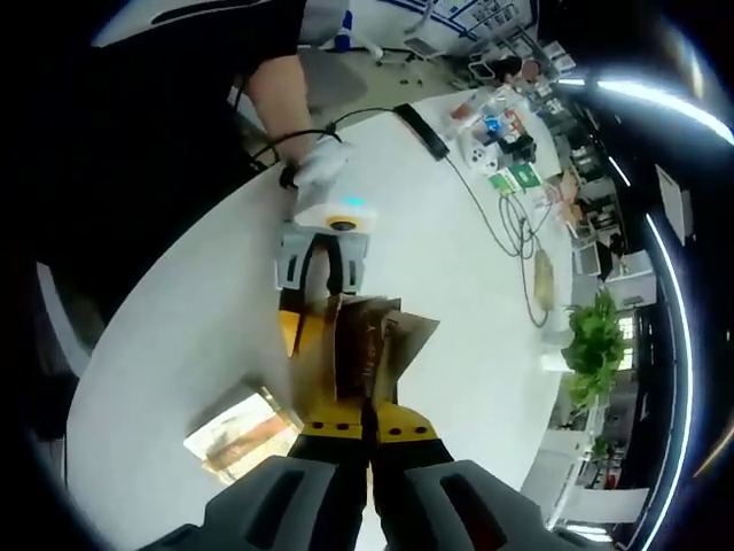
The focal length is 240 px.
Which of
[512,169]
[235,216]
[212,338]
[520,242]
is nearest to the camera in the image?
[212,338]

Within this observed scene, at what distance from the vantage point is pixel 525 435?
1.881ft

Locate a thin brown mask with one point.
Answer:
(368, 350)

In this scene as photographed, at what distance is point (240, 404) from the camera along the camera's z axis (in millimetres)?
191

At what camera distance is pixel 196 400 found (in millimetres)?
189

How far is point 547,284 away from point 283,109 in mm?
911

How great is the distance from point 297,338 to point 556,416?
406.5 cm

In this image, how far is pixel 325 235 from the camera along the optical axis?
0.805ft

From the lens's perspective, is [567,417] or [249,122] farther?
[567,417]

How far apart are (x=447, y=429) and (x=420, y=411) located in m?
0.094

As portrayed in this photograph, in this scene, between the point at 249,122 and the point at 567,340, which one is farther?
the point at 567,340

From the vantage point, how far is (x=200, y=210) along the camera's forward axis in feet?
0.802

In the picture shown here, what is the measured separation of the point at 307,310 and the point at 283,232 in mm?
79

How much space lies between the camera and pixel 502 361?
20.27 inches

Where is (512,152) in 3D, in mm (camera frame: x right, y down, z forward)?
(516, -509, 740)

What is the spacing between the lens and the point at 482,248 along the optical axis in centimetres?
52.8

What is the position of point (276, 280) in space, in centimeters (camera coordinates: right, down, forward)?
(-9.8, -0.3, 22.2)

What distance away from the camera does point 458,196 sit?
0.511m
